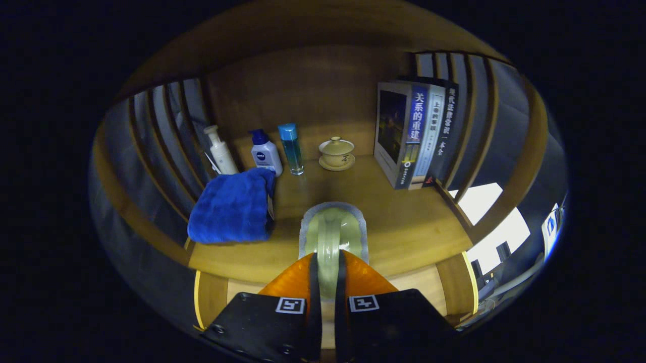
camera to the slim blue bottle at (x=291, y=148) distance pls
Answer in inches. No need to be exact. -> roughly 14 in
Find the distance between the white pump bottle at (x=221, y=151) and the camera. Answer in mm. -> roughly 341 mm
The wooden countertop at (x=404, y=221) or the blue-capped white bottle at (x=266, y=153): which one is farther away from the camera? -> the blue-capped white bottle
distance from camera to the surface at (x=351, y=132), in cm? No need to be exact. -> roughly 43 cm
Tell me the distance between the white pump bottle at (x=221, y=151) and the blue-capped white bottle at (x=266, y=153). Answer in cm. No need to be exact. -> roughly 12 cm
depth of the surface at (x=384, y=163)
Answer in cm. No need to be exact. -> roughly 39 cm
